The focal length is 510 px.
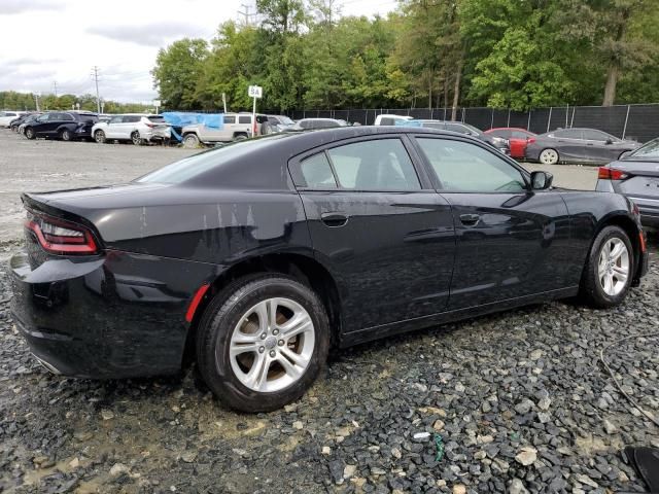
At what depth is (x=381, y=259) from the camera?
2.95m

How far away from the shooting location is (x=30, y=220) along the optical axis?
260 cm

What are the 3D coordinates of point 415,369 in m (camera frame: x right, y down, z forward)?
(0.53, 0.75, 3.15)

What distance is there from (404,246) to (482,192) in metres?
0.82

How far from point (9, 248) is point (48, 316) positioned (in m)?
4.33

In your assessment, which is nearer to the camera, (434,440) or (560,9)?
(434,440)

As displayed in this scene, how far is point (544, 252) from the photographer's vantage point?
3.70 m

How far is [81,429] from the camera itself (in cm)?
251

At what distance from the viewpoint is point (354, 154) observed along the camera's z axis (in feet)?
10.1

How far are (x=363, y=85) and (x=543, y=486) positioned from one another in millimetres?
48058

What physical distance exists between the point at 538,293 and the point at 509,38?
1282 inches

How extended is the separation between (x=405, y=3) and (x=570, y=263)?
4079cm

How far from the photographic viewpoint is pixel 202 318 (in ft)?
8.21

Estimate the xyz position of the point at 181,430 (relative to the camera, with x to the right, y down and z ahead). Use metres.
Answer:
(-0.73, 0.90, 2.53)

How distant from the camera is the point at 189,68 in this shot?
7744cm

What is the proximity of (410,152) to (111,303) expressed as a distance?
1.97 metres

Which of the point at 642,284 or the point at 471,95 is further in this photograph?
the point at 471,95

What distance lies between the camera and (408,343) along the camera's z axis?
139 inches

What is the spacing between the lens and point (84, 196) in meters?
2.47

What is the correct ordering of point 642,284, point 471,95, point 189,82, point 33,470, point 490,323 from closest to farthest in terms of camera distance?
1. point 33,470
2. point 490,323
3. point 642,284
4. point 471,95
5. point 189,82

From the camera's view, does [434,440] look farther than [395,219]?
No

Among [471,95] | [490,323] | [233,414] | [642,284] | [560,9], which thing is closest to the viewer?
[233,414]

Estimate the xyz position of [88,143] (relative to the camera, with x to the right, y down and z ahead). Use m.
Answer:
(-13.91, -5.96, 29.66)
